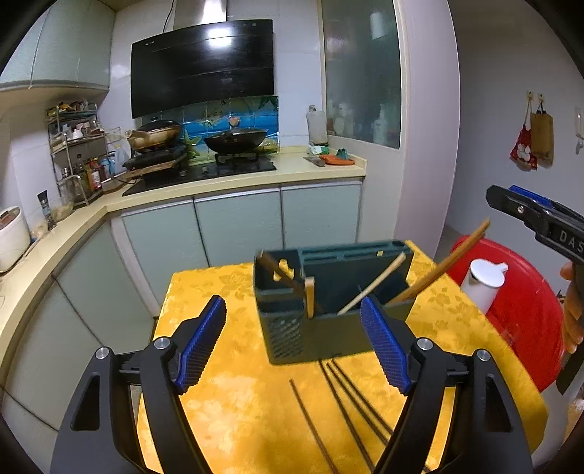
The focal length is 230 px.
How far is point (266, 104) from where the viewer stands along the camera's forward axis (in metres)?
1.187

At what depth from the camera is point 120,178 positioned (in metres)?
0.951

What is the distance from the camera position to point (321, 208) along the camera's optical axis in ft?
3.286

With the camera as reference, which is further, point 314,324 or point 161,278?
point 161,278

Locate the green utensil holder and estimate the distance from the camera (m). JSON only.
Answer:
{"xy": [329, 303], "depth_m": 0.300}

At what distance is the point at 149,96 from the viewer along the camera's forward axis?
868mm

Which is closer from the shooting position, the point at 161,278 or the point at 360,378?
the point at 360,378

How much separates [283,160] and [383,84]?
64.8 centimetres

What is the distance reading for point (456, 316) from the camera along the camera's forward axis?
0.346 m

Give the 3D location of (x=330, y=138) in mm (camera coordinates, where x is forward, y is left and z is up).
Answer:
(1270, -238, 637)

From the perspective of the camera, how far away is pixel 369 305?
106mm

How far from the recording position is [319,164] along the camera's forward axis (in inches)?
39.57

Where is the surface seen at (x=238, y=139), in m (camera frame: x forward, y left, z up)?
(0.897, 0.234, 0.451)

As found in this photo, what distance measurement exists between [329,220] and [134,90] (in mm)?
1325

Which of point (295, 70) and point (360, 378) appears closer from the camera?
point (360, 378)

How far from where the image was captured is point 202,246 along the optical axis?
3.135 ft

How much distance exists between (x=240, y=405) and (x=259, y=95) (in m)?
1.321

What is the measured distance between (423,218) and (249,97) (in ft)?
3.832
